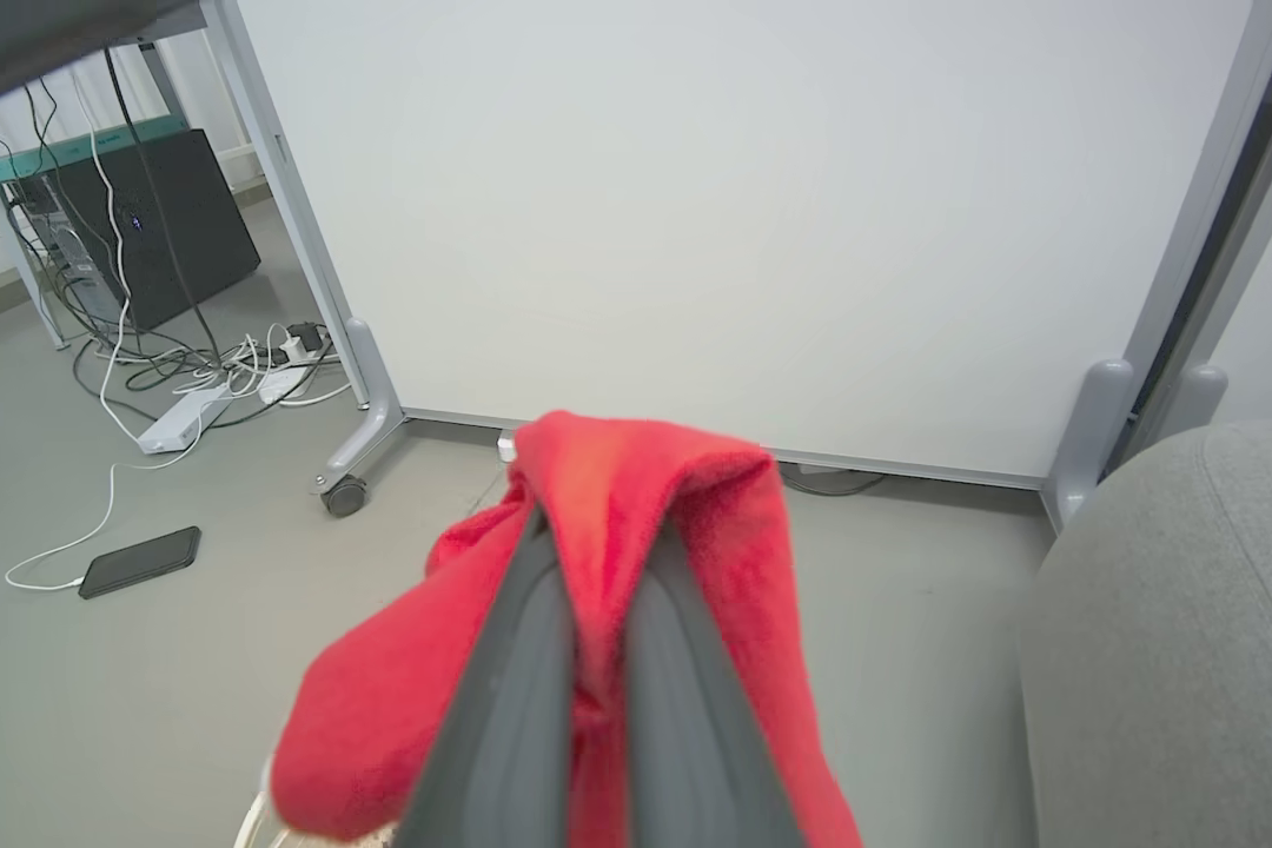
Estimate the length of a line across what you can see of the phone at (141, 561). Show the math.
True size ≈ 17.2 cm
Edges: (82, 580), (198, 543)
Size in pixels = √((198 - 82)² + (580 - 543)²) = 122 px
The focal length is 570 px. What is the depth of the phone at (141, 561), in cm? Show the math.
Distance from the camera = focal length · true size / size in pixels = 570 · 17.2 / 122 = 80.4 cm
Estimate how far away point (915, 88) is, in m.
0.482
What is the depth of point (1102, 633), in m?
0.327
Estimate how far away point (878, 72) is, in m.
0.484
